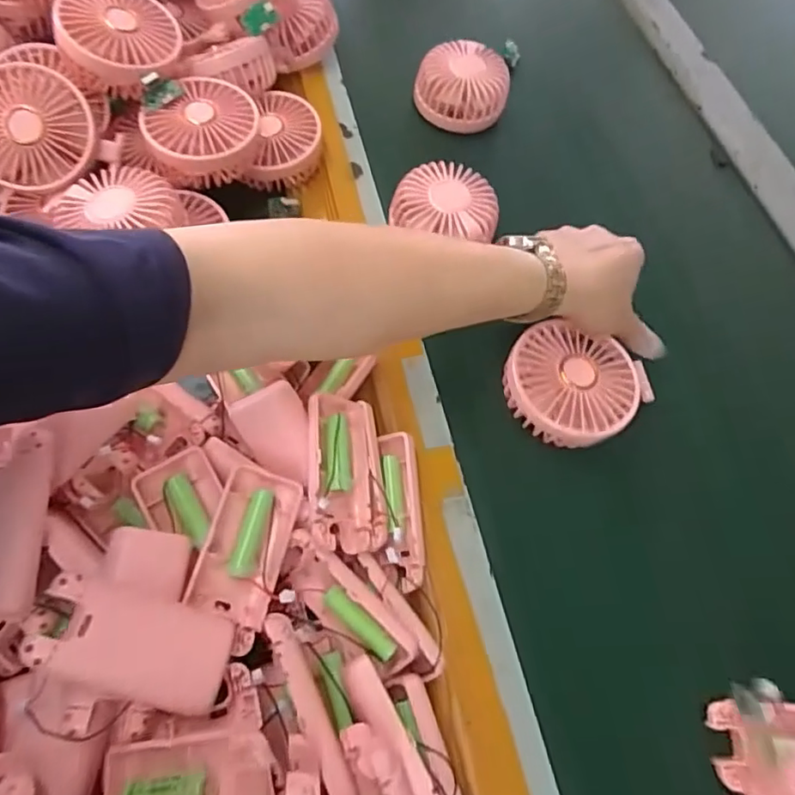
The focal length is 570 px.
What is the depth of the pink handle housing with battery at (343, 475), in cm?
35.7
